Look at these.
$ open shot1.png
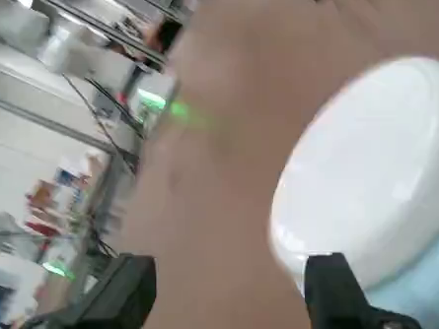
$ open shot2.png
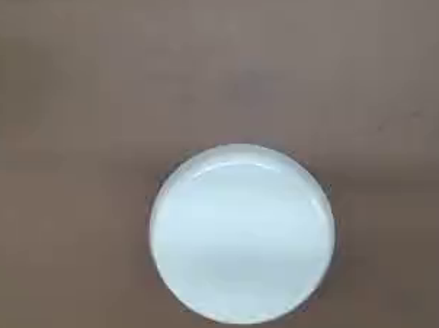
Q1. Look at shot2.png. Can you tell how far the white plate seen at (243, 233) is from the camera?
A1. 524 mm.

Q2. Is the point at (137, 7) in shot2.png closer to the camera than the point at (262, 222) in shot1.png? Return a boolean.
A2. False

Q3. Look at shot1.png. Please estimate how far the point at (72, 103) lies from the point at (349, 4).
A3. 6227 mm.

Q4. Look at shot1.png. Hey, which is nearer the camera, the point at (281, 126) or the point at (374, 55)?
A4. The point at (374, 55).

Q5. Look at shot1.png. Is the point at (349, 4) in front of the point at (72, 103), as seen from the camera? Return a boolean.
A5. True

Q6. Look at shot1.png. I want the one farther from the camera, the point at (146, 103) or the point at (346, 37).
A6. The point at (146, 103).

